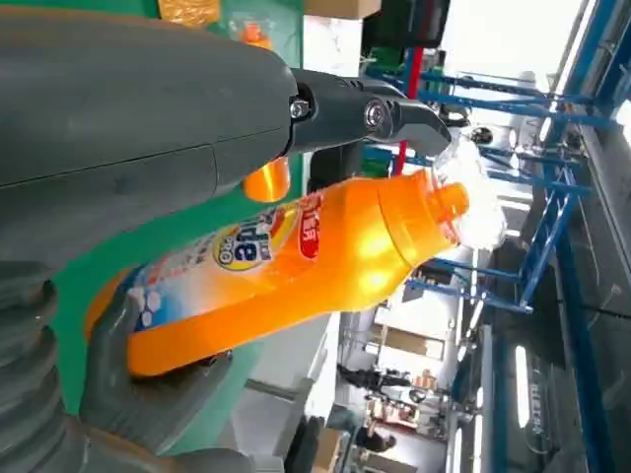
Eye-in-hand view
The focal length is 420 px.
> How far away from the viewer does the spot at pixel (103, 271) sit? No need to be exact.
roughly 45 cm
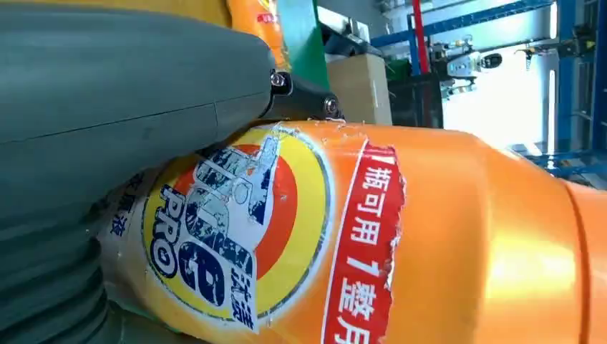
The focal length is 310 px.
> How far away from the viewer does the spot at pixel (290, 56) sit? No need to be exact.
roughly 62 cm
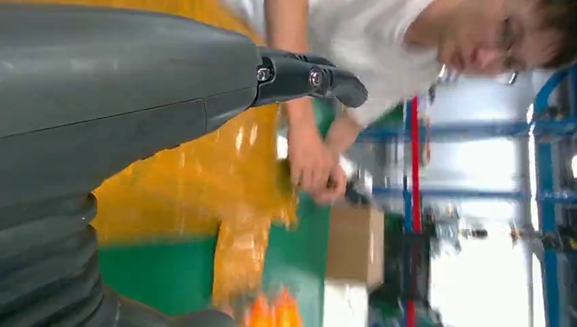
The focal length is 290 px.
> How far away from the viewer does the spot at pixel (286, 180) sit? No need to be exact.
roughly 54 cm
